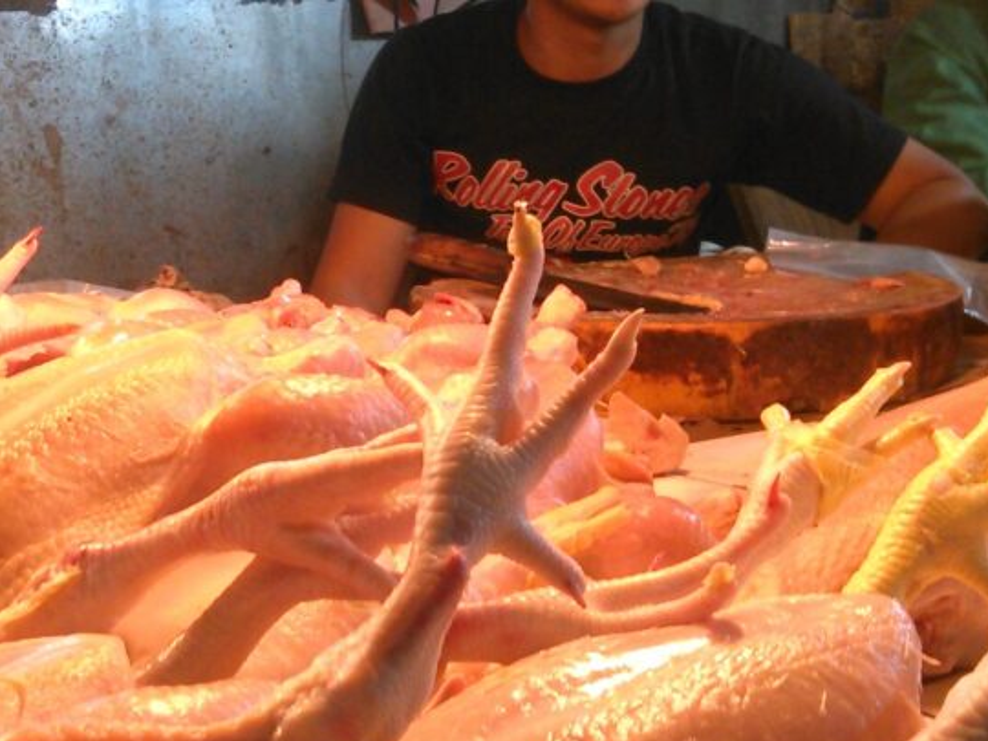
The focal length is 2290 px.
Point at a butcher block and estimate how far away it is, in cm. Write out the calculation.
Location: (736, 328)
Endpoints: (418, 289), (955, 355)
Span in pixels = √((955 - 418)² + (355 - 289)²) = 541 px
Actual span ≈ 41.1 cm
Distance = focal length × actual span / span in pixels = 2290 × 41.1 / 541 = 174.0 cm
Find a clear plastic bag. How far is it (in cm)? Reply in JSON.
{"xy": [890, 262], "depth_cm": 208.9}
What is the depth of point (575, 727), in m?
1.047
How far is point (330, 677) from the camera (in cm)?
103.0
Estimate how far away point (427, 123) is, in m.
2.446
